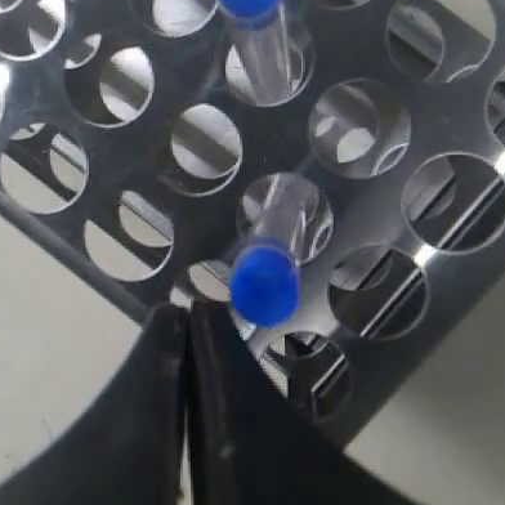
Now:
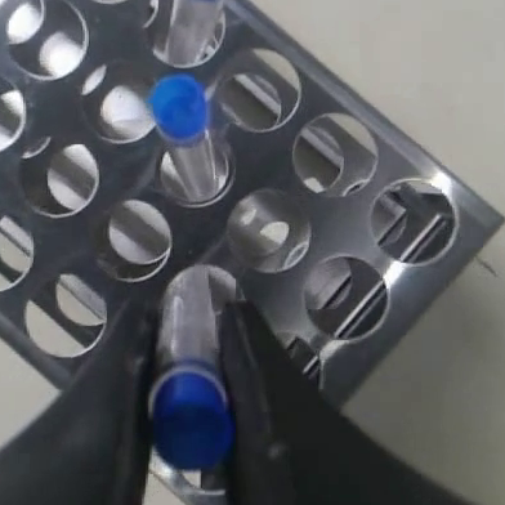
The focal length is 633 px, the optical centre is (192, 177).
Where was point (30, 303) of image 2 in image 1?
[89, 223]
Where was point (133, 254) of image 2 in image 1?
[199, 166]
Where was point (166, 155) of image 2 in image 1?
[232, 50]
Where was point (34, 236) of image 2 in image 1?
[86, 150]
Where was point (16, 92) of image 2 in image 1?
out of view
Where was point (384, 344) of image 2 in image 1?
[503, 256]
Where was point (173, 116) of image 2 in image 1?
out of view
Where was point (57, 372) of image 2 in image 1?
[124, 298]
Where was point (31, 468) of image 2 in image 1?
on the gripper
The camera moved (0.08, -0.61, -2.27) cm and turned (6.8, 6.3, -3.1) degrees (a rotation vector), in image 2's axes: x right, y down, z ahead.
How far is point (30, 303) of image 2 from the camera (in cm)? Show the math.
In image 1: (89, 223)
Lens distortion: small
Corrected for the turn = (89, 223) rotated by (-6.8, -6.3, 3.1) degrees = (9, 294)
Shift in x = 9 − 30 = -21 px
Pixels from centre = 9 − 192 = -183 px
Depth = (focal length × move right − pixels from centre × move ahead) / shift = (633 × 0.08 − (-183) × (-2.27)) / (-21) = (50.64 − 415.41) / (-21) = -364.77 / (-21) = 17.4 cm
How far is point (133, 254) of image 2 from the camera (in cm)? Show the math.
In image 1: (199, 166)
Lens distortion: small
Corrected for the turn = (199, 166) rotated by (-6.8, -6.3, 3.1) degrees = (128, 240)
Shift in y = 240 − 254 = -14 px
Pixels from centre = 240 − 177 = 63 px
Depth = (focal length × move down − pixels from centre × move ahead) / shift = (633 × (-0.61) − 63 × (-2.27)) / (-14) = (-386.13 − (-143.01)) / (-14) = -243.12 / (-14) = 17.4 cm
